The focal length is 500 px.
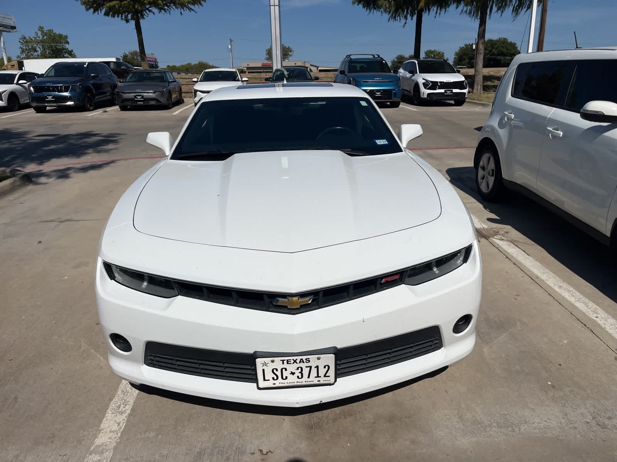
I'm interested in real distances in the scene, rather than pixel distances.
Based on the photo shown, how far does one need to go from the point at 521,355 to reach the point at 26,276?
3.94 m

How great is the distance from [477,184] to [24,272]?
510 cm

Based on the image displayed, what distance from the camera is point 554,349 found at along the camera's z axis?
3148mm

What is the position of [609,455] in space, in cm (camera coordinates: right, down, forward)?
(137, 103, 229)

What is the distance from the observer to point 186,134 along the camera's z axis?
3.82 m

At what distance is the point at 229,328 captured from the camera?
2182mm

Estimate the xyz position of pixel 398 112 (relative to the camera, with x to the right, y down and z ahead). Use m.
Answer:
(3.03, -3.97, 16.84)

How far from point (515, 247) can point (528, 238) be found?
0.30m

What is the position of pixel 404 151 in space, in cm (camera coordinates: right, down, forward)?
(71, -58, 370)

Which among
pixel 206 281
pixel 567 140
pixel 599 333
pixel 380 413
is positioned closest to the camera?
pixel 206 281

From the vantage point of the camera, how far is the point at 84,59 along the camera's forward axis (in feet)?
105

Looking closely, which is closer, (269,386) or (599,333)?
(269,386)

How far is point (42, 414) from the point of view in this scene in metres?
2.66

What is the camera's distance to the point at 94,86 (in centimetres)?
1806

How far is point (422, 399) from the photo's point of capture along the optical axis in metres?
2.73

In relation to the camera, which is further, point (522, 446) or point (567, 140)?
point (567, 140)

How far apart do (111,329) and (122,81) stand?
19.1 m

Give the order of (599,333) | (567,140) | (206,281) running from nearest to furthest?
(206,281), (599,333), (567,140)

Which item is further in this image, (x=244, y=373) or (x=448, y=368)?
(x=448, y=368)

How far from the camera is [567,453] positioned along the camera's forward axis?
2.32 meters

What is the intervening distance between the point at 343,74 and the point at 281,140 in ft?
55.5

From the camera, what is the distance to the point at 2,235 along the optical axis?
210 inches

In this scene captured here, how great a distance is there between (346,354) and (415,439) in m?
0.60
